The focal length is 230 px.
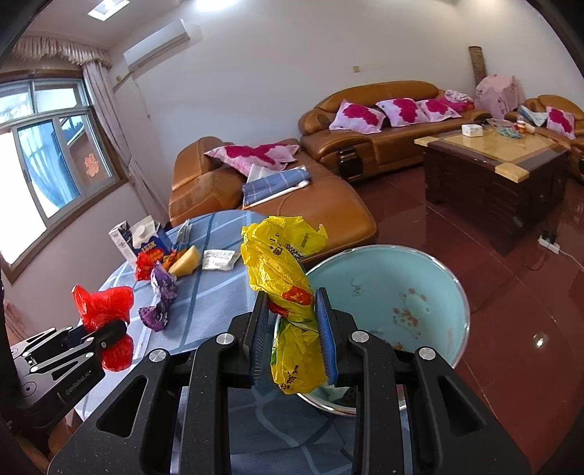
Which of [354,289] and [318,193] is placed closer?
[354,289]

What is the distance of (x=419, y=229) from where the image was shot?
3.873 ft

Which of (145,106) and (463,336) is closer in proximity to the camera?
(463,336)

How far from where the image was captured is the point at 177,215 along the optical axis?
1195 mm

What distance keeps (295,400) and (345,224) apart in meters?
0.691

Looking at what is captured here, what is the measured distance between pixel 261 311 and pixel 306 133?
7.956 ft

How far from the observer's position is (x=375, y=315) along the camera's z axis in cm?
35.7

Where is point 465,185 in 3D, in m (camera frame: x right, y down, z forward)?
(0.947, -0.292, 0.908)

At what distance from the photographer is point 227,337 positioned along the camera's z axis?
7.9cm

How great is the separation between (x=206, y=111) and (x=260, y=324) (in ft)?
8.933

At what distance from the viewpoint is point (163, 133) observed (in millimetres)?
2168

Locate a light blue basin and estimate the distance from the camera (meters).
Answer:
(400, 293), 0.313 meters

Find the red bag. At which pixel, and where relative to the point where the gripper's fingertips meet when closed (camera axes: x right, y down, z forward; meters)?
(104, 306), offset (-0.167, 0.023, 0.017)

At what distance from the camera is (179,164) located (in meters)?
1.442

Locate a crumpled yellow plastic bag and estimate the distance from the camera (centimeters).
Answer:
(280, 263), 12.6 centimeters

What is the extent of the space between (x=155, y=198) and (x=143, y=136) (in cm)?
81.4

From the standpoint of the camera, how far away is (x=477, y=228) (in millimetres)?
937

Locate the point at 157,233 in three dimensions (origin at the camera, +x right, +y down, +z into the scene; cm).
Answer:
(-30.3, -1.5, 45.7)

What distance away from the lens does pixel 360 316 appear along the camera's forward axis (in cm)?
36.0

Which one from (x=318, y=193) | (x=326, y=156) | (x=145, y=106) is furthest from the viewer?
(x=145, y=106)
